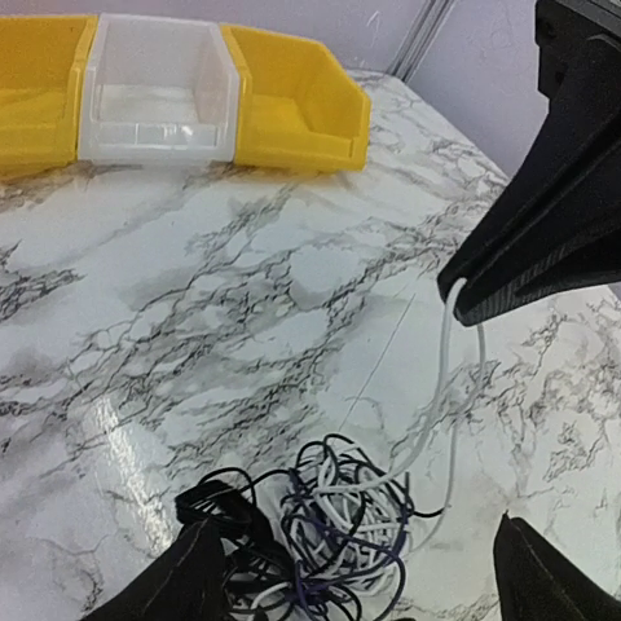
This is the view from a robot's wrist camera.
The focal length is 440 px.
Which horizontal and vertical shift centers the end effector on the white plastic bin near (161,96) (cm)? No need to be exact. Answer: left by 20 centimeters, up by 14 centimeters
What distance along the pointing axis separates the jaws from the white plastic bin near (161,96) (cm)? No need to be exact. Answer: 37 centimeters
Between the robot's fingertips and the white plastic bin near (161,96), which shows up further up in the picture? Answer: the white plastic bin near (161,96)
